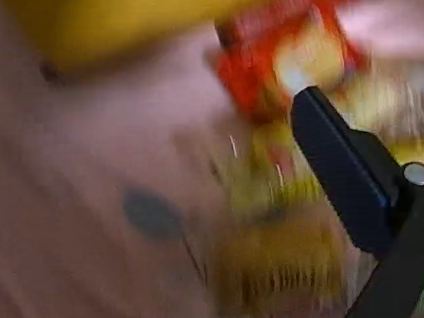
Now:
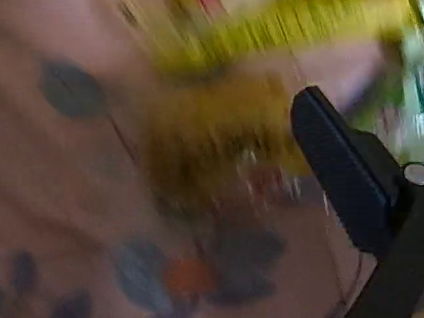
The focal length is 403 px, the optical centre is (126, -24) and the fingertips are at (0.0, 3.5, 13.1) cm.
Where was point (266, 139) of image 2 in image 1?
[313, 274]
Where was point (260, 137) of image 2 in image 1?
[308, 272]
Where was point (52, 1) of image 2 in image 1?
[138, 135]
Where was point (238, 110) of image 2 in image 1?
[293, 246]
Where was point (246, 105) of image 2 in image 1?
[300, 244]
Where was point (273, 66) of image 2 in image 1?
[325, 213]
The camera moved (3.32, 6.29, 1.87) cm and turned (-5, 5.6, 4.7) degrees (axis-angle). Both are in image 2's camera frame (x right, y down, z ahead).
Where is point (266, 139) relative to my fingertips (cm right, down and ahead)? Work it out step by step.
Same point in image 1: (313, 274)
Lens distortion: too large to triangulate
Depth ≈ 16.8 cm
Right of the camera ≈ 6.5 cm
Down from the camera ≈ 7.6 cm
Offset = (right, down, depth) − fingertips = (6.5, 7.6, 16.8) − (0.0, 3.5, 13.1) = (6.5, 4.1, 3.7) cm
Between the fingers? no
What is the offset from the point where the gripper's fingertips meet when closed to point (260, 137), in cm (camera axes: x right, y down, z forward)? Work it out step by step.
Same point in image 1: (308, 272)
Lens distortion: too large to triangulate
Depth ≈ 16.9 cm
Right of the camera ≈ 6.2 cm
Down from the camera ≈ 7.5 cm
Offset = (right, down, depth) − fingertips = (6.2, 7.5, 16.9) − (0.0, 3.5, 13.1) = (6.2, 4.0, 3.8) cm
Between the fingers? no
